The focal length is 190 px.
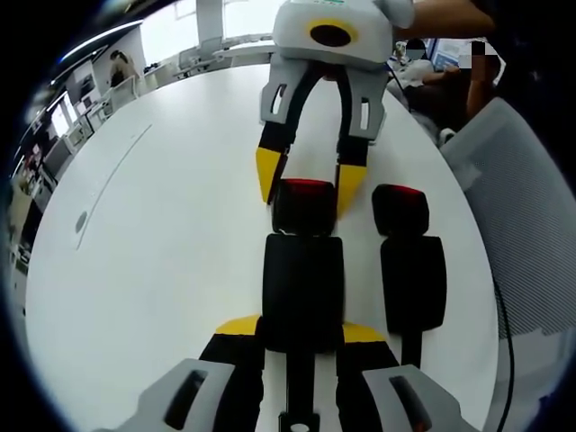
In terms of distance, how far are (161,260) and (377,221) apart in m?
0.201

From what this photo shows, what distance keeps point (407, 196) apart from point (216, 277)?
17.5 centimetres

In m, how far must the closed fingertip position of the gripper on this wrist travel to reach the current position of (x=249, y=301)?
0.043

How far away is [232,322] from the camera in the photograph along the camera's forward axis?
0.094 meters

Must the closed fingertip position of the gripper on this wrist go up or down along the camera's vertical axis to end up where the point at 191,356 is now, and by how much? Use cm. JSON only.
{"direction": "down", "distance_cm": 3.9}

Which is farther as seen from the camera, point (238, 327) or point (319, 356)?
point (319, 356)

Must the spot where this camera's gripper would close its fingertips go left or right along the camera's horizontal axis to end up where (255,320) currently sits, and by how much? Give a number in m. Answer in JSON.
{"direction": "left", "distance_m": 0.027}

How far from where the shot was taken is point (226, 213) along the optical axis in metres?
0.167

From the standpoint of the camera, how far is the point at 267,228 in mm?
162

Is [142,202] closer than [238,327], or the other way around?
[238,327]

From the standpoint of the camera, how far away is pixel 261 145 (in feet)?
0.472

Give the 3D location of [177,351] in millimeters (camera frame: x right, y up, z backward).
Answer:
(-95, -96, -106)

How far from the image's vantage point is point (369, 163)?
210mm

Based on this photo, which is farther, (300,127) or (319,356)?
(300,127)

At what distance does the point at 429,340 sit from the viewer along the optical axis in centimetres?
11.6

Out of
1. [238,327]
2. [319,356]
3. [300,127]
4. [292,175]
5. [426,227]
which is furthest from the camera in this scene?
[300,127]

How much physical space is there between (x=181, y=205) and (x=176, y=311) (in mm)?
106

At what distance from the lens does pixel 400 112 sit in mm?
307

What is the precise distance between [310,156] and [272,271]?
149mm

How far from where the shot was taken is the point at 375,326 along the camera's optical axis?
0.410 feet

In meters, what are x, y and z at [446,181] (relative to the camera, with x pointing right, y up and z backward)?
(0.220, 0.071, -0.211)

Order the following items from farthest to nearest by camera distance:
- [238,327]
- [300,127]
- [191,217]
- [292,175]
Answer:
[300,127], [292,175], [191,217], [238,327]

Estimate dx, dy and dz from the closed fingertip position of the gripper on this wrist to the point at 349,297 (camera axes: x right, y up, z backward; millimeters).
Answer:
(36, 7, -20)

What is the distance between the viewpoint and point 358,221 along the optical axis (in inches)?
6.64

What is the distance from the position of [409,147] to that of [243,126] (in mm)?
255

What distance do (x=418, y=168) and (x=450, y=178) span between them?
2.71 inches

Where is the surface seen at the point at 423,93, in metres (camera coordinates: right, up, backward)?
(0.693, 0.753, -0.671)
